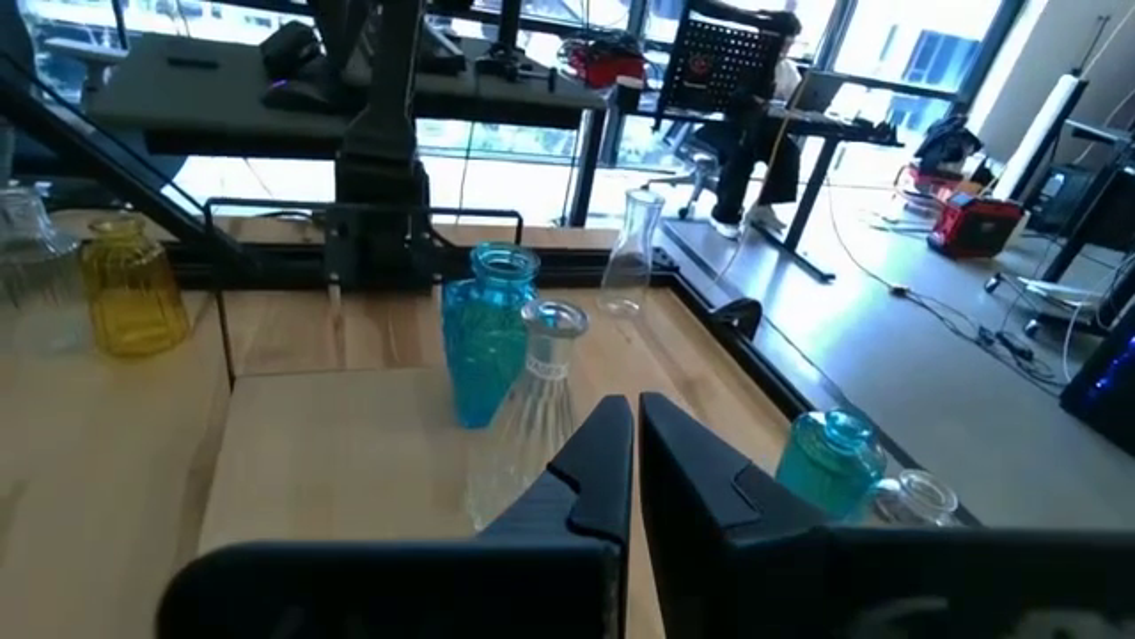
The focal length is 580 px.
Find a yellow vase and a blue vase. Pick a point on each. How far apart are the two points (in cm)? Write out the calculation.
Yellow vase: at (139, 320), depth: about 47.5 cm
Blue vase: at (483, 300), depth: about 37.3 cm
Offset in the image plane: about 30.5 cm
Depth offset = 47.5 - 37.3 = 10.2 cm
Straight-line distance = sqrt(offset in the image plane^2 + depth offset^2) = sqrt(30.5^2 + 10.2^2) = 32.2 cm
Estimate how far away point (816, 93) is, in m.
3.020
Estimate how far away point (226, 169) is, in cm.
89.3
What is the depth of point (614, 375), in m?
0.589
